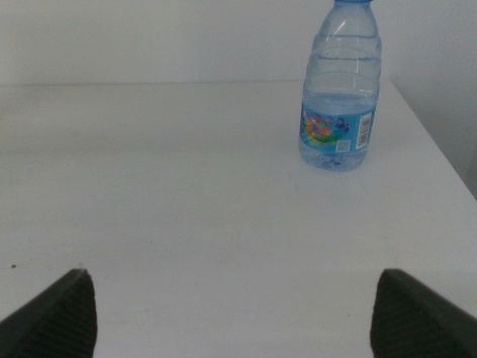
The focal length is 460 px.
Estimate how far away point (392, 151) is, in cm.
46.7
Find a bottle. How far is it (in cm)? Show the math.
Location: (344, 67)
Opposite edges: (305, 81), (378, 87)
Span in pixels = √((378 - 305)² + (87 - 81)²) = 73 px
Real span ≈ 6.3 cm
Distance from the camera = focal length × real span / span in pixels = 460 × 6.3 / 73 = 39.7 cm
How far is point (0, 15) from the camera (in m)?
0.578
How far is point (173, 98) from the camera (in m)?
0.578
